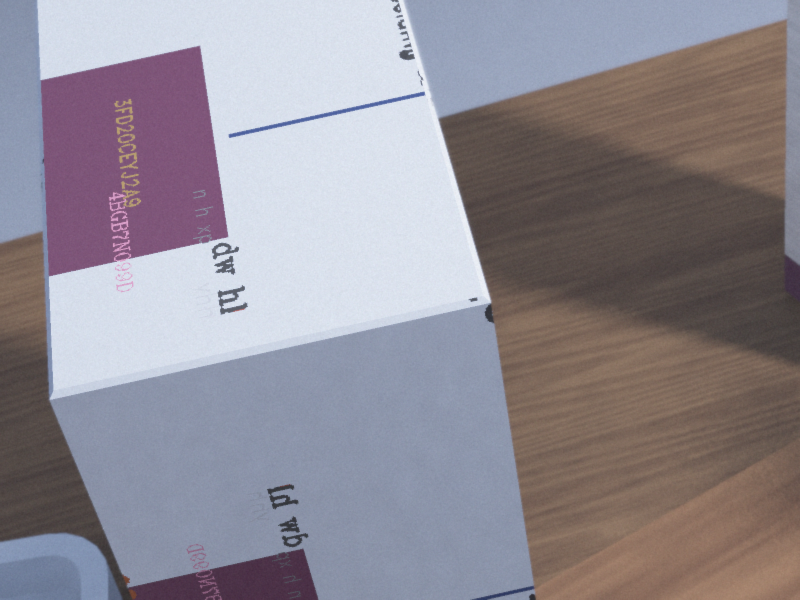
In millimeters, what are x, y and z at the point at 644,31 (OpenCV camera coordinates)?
(219, -240, 1643)

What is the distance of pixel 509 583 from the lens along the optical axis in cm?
28.9

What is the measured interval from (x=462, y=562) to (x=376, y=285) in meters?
0.056

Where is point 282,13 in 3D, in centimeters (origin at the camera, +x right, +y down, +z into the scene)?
(-1.9, -4.6, 29.7)

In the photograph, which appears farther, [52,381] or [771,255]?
[771,255]

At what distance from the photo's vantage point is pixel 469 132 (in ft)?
1.912

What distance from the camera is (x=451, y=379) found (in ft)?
0.835

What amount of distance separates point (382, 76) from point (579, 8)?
1.428 metres

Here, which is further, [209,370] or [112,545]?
[112,545]

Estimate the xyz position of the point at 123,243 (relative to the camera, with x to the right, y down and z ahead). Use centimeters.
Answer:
(-4.0, -0.8, 26.3)

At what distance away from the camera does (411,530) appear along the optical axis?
27.6 centimetres

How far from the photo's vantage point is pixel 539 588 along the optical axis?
455 millimetres

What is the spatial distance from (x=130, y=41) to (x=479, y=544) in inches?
3.87

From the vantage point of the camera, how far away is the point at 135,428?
0.251m

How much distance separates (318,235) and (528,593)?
7.3 cm

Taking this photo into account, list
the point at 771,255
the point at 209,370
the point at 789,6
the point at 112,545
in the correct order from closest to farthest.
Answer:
the point at 209,370 → the point at 112,545 → the point at 789,6 → the point at 771,255

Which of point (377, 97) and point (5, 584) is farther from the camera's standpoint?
point (5, 584)

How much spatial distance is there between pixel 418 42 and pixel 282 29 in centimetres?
139.9

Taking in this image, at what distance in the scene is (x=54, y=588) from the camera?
472mm

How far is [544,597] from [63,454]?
0.475ft

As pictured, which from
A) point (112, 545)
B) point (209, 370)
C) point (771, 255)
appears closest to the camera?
point (209, 370)

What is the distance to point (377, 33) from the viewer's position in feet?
0.950

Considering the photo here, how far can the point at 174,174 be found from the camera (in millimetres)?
272
